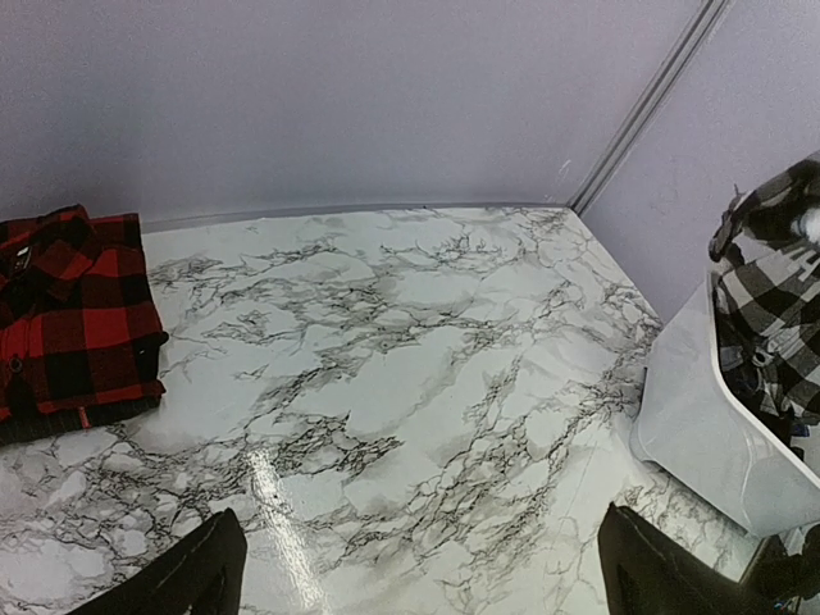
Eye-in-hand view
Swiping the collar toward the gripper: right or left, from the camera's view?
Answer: Right
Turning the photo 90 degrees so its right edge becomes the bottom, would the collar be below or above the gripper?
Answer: Above
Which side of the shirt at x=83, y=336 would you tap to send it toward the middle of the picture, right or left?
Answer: Left
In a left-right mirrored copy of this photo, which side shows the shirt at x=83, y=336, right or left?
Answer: Right
